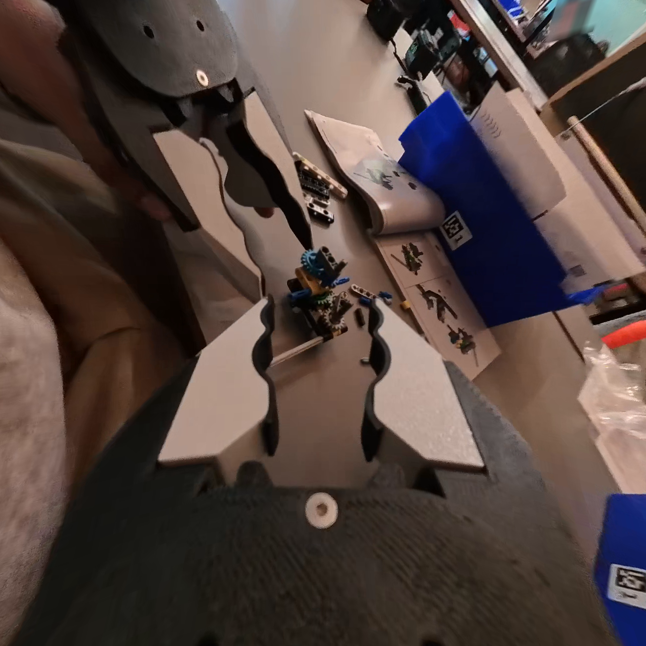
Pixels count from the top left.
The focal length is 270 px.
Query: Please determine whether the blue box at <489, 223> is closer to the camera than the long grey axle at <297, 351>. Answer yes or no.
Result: no
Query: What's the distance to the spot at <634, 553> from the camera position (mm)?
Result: 274 millimetres
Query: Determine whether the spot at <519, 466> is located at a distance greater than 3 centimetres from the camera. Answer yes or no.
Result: yes
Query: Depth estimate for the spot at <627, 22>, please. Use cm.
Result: 336.7 centimetres
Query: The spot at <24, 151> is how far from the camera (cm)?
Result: 18.7 centimetres
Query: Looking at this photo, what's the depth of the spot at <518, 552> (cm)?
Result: 4.5 centimetres
